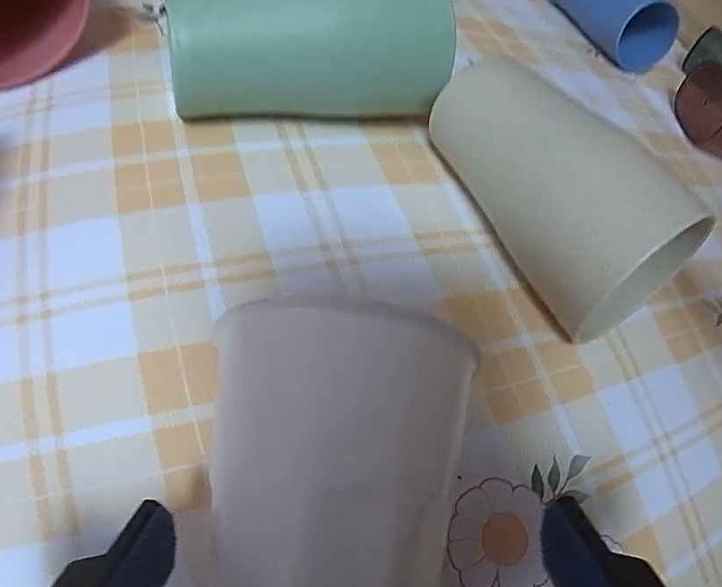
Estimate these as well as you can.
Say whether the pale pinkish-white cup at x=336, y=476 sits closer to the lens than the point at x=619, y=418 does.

Yes.

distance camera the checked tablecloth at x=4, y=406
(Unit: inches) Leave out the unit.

5.2

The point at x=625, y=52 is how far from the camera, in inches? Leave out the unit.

14.9

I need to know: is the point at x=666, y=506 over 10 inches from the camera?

No.

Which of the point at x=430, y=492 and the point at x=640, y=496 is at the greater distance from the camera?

point at x=640, y=496

